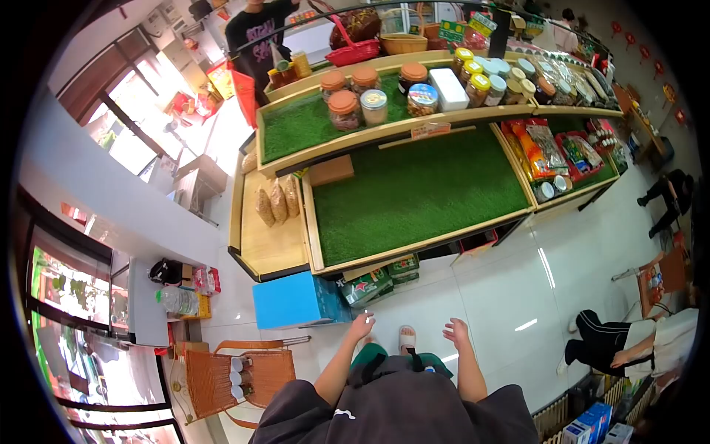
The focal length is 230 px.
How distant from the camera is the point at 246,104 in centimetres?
70.6

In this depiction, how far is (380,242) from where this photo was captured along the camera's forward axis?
1065mm

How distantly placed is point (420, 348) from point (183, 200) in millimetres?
2497

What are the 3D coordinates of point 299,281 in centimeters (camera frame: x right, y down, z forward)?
(-29.6, 22.8, 103.1)

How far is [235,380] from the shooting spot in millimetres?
971

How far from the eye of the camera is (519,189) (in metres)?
1.044

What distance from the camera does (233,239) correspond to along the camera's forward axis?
1.232m

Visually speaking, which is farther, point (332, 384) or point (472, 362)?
point (472, 362)

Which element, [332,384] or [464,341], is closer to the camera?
[332,384]

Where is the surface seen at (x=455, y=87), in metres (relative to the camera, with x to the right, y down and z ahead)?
(0.343, -0.537, 0.661)

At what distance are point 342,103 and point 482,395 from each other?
3.022ft

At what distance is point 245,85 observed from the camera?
25.68 inches

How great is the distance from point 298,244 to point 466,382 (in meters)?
1.022

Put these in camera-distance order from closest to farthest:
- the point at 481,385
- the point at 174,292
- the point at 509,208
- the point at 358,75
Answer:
the point at 481,385 < the point at 358,75 < the point at 509,208 < the point at 174,292

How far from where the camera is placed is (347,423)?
236mm

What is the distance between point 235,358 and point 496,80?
1.783 m

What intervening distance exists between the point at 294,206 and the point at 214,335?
1.656 metres

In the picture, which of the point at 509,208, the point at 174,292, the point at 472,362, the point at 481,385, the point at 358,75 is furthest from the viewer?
the point at 174,292

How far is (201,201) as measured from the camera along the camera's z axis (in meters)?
2.315

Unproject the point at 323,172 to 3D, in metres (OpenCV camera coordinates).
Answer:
(-0.200, -0.310, 1.138)

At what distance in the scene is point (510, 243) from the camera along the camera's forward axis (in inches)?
59.94

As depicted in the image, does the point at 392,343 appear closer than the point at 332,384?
No

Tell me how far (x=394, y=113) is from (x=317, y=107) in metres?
0.313
